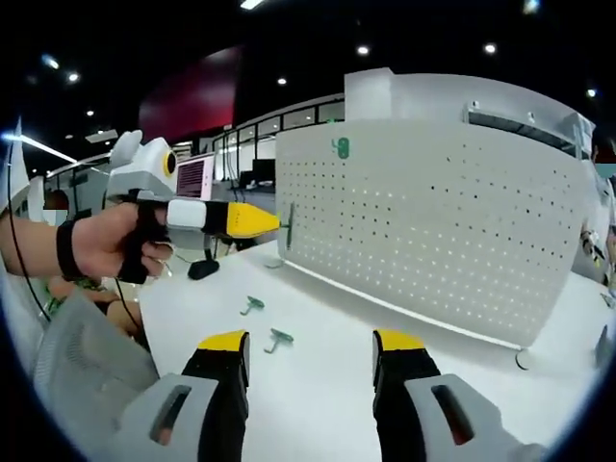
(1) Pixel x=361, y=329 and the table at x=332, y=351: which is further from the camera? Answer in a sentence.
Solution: Of pixel x=361, y=329 and the table at x=332, y=351, the more remote from the camera is pixel x=361, y=329.
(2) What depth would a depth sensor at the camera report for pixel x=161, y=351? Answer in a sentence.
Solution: Pixel x=161, y=351 sits 0.243 metres from the camera.
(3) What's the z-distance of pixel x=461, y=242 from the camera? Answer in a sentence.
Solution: The camera is separated from pixel x=461, y=242 by 0.271 metres.
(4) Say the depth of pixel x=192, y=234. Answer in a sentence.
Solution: From where the picture was taken, pixel x=192, y=234 is about 0.148 metres away.
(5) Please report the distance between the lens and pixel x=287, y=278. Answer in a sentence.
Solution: The z-distance from the camera to pixel x=287, y=278 is 0.515 metres.
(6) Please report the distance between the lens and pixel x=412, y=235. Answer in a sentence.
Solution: As far as I can tell, pixel x=412, y=235 is 0.332 metres from the camera.
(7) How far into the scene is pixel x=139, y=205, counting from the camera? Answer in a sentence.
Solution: The z-distance from the camera to pixel x=139, y=205 is 0.123 metres.
